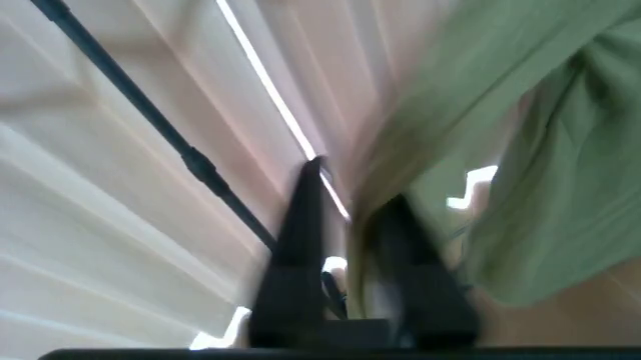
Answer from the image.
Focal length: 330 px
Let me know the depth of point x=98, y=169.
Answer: approx. 61.8 centimeters
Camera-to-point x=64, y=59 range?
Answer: approx. 48.7 centimeters
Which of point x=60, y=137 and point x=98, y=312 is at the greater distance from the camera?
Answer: point x=98, y=312
